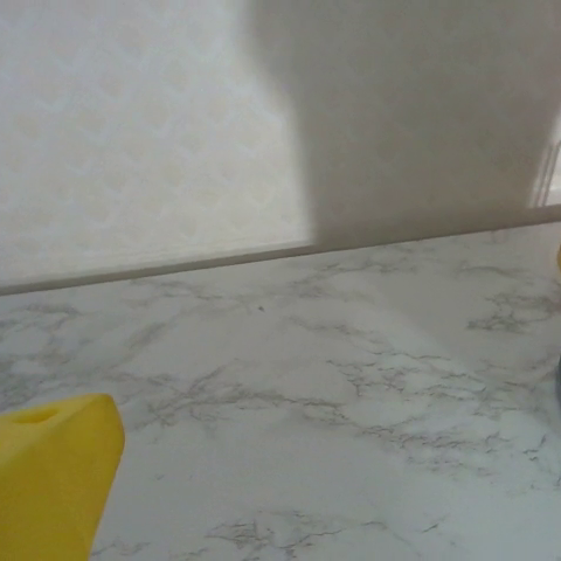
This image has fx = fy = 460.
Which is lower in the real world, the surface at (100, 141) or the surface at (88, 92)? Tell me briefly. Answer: The surface at (100, 141) is lower.
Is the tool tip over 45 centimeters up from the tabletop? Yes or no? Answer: no
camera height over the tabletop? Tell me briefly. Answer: It's 35.6 centimeters up.
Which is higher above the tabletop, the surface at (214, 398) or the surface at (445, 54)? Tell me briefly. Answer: It's the surface at (445, 54).
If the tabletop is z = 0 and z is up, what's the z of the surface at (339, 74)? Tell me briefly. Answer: It's 21.5 centimeters up.
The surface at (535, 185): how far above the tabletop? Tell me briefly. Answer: It's 4.6 centimeters up.
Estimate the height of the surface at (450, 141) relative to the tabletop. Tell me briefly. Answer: It's 12.4 centimeters up.
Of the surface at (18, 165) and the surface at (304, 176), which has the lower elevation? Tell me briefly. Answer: The surface at (304, 176) is lower.
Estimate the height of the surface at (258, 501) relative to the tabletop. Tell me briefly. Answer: Its height is 0.0 centimeters.
